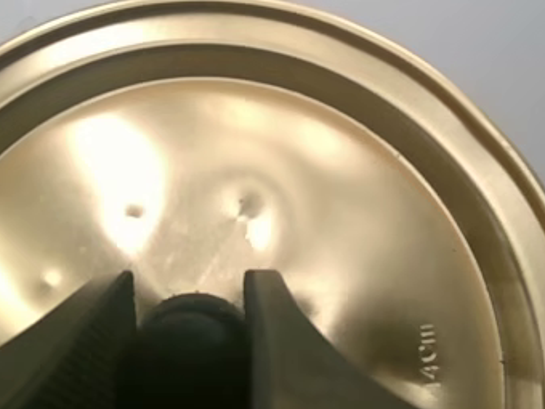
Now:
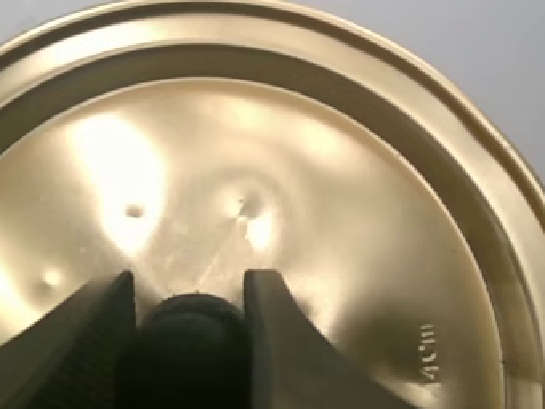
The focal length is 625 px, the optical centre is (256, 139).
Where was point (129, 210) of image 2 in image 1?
[129, 210]
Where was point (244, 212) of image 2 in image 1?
[244, 212]
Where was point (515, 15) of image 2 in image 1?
[516, 13]
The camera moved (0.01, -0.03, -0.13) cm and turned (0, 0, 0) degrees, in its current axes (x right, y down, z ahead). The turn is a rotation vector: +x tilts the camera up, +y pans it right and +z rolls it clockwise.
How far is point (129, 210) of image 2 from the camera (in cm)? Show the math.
In image 1: (129, 210)
Lens distortion: small
Corrected for the turn = (129, 210) rotated by (0, 0, 0) degrees = (129, 210)
Shift in x = 129 - 129 = 0 px, too small to triangulate
Depth by eye ≈ 13.9 cm
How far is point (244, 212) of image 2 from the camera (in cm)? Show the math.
In image 1: (244, 212)
Lens distortion: small
Corrected for the turn = (244, 212) rotated by (0, 0, 0) degrees = (244, 212)
Shift in x = 244 - 244 = 0 px, too small to triangulate
Depth by eye ≈ 13.9 cm
